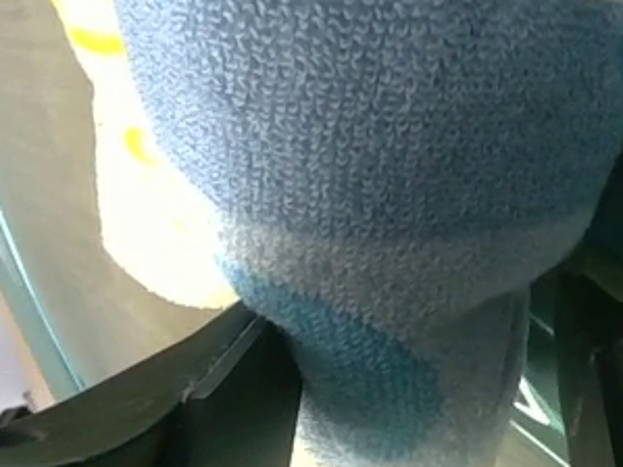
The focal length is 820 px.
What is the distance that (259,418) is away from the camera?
11.4 centimetres

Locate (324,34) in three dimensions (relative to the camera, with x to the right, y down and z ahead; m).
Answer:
(0.001, -0.020, 0.082)

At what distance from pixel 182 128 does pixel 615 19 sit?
0.168 feet

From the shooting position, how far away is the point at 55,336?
2.622ft

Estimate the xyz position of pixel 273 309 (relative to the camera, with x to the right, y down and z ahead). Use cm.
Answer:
(-0.5, 1.0, 11.6)

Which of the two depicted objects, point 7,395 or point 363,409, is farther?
point 7,395

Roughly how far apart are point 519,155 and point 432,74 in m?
0.017

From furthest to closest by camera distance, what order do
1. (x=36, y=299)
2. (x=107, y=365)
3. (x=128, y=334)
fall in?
(x=36, y=299), (x=107, y=365), (x=128, y=334)

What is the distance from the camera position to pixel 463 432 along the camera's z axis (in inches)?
5.30

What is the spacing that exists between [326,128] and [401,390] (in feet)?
0.165

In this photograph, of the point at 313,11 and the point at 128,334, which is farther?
the point at 128,334

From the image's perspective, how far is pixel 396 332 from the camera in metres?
0.112

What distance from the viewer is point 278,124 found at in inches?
3.54

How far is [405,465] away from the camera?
13.8 centimetres

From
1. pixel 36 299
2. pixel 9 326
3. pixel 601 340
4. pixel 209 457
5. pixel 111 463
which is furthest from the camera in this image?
pixel 9 326

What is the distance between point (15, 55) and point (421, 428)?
430 millimetres

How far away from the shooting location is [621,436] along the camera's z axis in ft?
0.324

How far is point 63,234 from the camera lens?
1.899ft

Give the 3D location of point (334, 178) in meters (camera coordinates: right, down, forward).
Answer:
(0.003, -0.006, 0.093)

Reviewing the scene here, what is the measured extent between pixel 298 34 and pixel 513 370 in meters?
0.077

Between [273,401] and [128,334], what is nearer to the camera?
[273,401]

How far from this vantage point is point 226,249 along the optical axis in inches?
4.28
